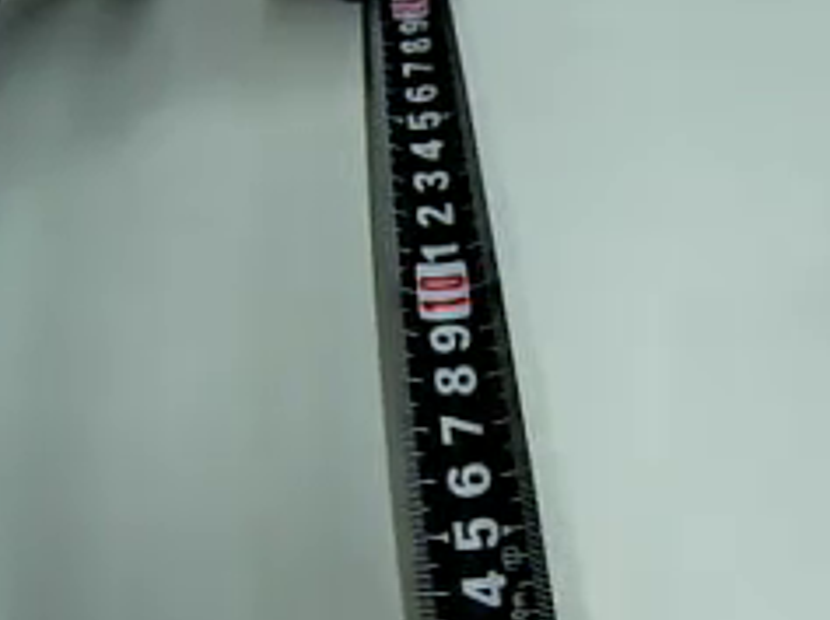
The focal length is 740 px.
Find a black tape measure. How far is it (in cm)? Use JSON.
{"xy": [478, 565], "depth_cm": 11.7}
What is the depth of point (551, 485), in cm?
14.9
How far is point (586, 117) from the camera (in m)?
0.184
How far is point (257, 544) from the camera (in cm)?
14.5
